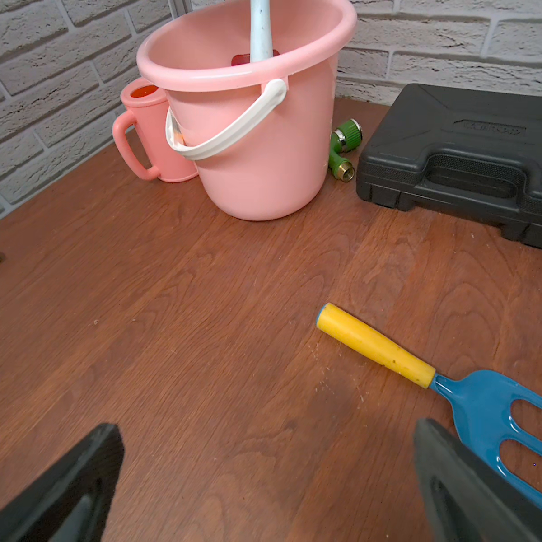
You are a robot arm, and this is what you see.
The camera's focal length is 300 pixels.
Sweeping right in the camera image, does the gripper travel away from or toward the yellow handle?
=> toward
Answer false or true: in the wrist camera view, the gripper is to the left of the yellow handle.
=> true
